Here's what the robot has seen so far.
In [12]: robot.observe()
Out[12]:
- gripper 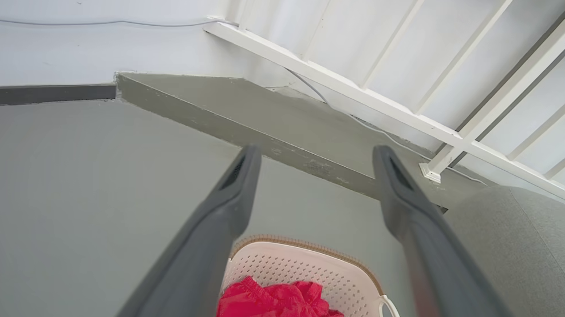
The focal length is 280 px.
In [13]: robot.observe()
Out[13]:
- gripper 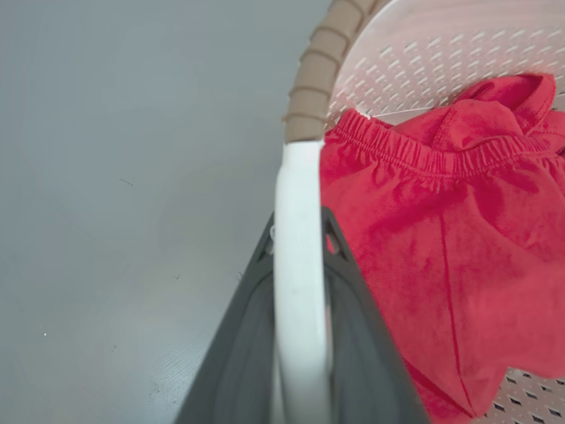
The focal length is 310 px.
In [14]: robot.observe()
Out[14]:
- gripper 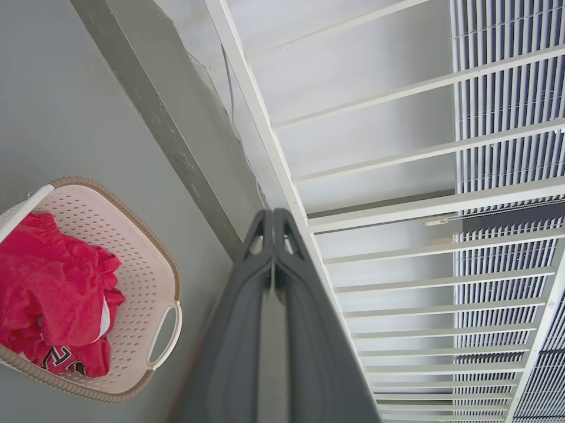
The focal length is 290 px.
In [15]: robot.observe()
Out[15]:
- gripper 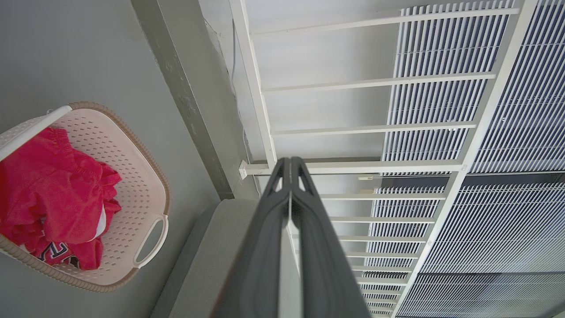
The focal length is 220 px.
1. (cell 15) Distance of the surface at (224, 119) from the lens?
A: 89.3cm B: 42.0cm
A
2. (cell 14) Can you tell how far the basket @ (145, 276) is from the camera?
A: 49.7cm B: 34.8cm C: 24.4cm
A
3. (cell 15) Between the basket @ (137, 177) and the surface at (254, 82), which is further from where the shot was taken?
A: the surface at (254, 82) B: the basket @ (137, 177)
A
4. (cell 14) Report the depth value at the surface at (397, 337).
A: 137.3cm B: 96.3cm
A
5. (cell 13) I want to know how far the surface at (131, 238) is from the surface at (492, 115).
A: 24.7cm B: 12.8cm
A
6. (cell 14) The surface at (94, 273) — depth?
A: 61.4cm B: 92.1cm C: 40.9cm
C
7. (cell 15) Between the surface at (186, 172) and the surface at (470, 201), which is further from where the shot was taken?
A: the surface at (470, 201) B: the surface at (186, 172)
A
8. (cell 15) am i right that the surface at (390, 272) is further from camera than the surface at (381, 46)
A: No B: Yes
B
